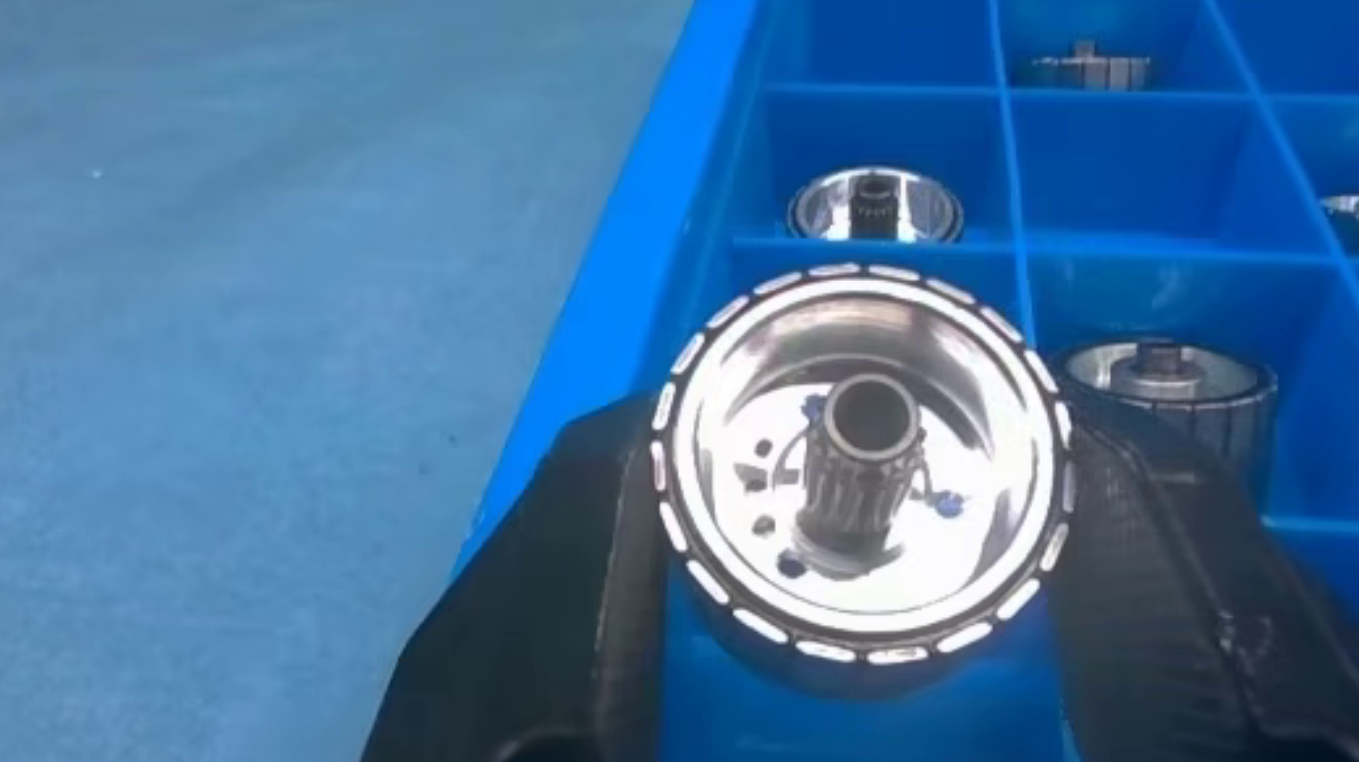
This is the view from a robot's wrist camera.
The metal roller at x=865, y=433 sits 0.087 metres from the camera.
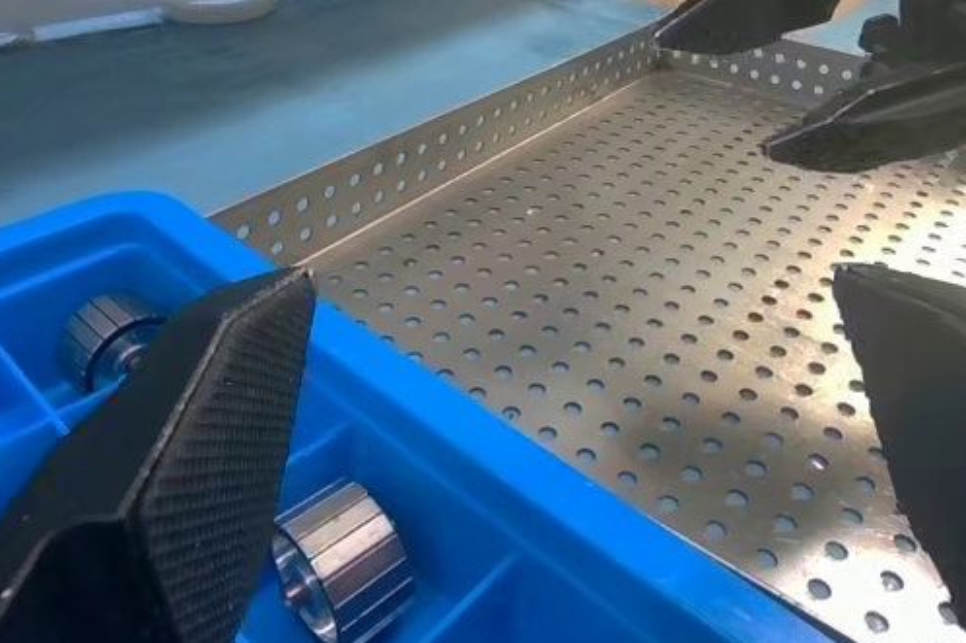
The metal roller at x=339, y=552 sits 0.170 metres from the camera.
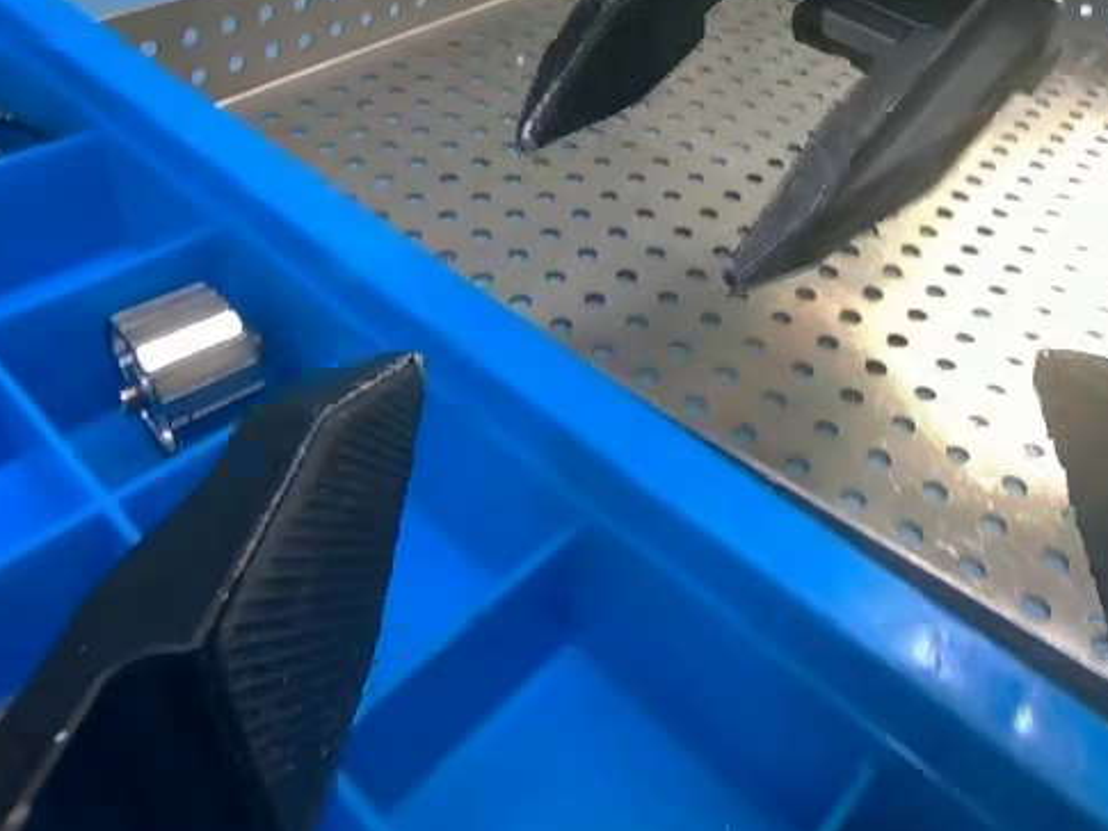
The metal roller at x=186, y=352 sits 0.179 metres from the camera.
